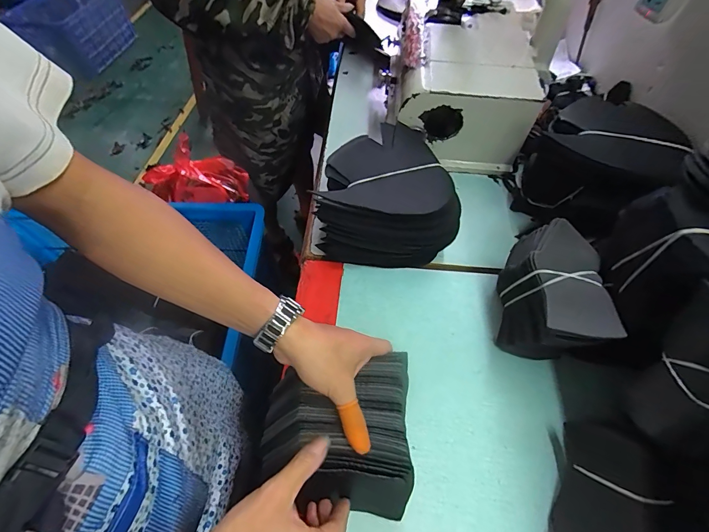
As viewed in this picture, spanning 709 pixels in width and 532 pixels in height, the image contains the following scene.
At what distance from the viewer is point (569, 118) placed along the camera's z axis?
50.9 cm

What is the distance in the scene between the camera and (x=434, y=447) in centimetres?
38.8

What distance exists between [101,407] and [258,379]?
484 millimetres

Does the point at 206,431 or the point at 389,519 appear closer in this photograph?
the point at 389,519

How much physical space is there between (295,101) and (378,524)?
874 millimetres

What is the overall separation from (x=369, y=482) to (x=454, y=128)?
52.9cm

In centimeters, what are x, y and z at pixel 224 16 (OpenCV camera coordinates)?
(-22.0, -42.3, 58.9)

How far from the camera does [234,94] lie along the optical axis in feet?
2.593

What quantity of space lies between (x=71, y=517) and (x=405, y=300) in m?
0.388

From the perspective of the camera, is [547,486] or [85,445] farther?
[547,486]

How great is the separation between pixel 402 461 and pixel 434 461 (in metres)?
0.080

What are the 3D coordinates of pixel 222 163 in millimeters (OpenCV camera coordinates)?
(-574, -445, 1514)

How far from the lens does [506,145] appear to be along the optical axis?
604 millimetres

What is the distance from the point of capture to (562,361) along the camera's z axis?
17.52 inches

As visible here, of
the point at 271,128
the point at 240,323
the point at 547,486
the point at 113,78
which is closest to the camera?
the point at 240,323

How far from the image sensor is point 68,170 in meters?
0.262

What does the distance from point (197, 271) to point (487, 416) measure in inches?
14.01

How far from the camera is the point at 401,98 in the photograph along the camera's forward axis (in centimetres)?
58.3

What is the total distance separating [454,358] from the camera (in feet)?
1.475

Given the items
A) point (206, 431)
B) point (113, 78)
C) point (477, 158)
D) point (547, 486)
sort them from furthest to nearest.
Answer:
1. point (113, 78)
2. point (477, 158)
3. point (206, 431)
4. point (547, 486)

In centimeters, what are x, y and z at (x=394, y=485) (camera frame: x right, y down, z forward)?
(4.2, 22.9, 36.3)

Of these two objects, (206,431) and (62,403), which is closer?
(62,403)

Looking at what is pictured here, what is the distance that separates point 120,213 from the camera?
281 millimetres
